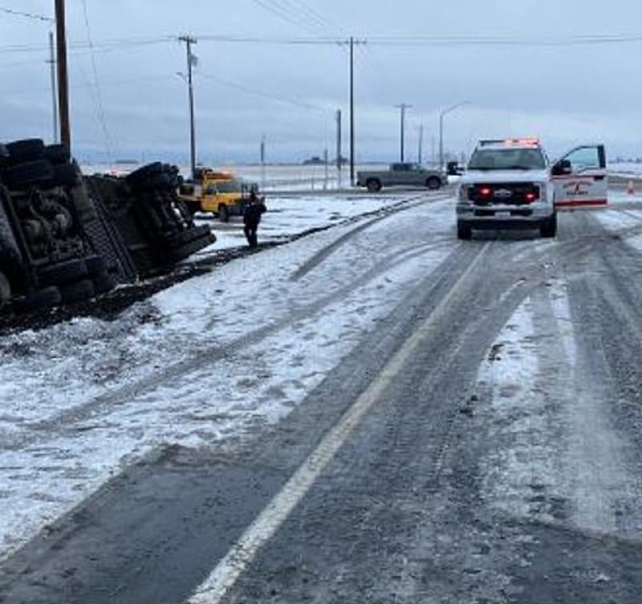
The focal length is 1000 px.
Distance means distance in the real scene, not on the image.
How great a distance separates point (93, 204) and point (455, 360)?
9.25m

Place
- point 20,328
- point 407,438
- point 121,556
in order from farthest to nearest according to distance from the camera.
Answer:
1. point 20,328
2. point 407,438
3. point 121,556

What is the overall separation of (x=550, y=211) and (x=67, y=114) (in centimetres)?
1402

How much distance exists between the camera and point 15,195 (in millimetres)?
14315

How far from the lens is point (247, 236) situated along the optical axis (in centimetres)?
2324

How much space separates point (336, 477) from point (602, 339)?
187 inches

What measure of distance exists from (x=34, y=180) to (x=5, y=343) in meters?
4.13

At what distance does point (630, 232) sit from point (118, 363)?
50.1 feet

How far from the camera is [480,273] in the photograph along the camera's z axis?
1502 cm

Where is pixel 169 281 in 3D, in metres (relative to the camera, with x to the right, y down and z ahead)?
(-2.43, -0.33, 16.27)

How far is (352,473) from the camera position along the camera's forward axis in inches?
234

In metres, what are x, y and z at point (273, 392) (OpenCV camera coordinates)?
(-0.38, 0.73, 8.11)

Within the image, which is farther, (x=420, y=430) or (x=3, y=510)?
(x=420, y=430)

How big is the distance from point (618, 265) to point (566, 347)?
667 centimetres

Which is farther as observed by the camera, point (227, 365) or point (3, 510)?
point (227, 365)

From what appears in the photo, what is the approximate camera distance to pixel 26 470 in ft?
20.1

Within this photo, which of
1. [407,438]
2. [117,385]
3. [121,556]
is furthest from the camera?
[117,385]

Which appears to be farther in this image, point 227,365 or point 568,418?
point 227,365

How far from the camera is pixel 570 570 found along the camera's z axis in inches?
176

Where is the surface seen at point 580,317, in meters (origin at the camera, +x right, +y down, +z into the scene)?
(2.87, 0.17, 11.01)

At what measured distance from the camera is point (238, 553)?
4.78 metres

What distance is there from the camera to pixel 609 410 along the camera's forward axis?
720 centimetres

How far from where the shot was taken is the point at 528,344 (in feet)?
31.6
